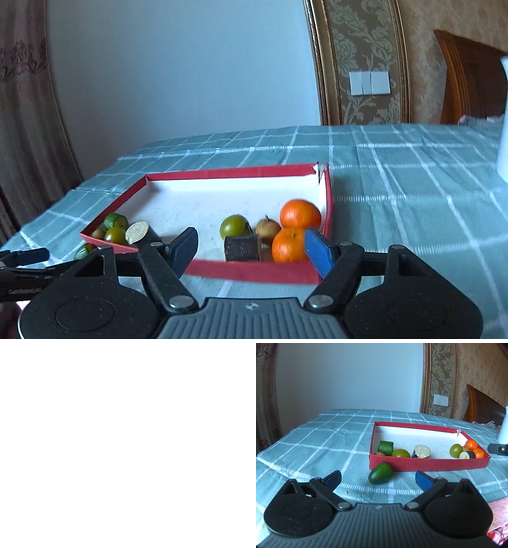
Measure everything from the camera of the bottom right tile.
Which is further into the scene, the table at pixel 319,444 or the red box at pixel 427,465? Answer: Between the table at pixel 319,444 and the red box at pixel 427,465, the one lying at greater depth is the table.
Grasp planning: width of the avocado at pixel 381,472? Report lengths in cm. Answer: The true width of the avocado at pixel 381,472 is 2.9 cm.
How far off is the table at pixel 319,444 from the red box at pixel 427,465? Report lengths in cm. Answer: The vector from the red box at pixel 427,465 to the table at pixel 319,444 has a length of 26.8 cm.
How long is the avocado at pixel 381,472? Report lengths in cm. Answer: End to end, the avocado at pixel 381,472 spans about 4.1 cm.
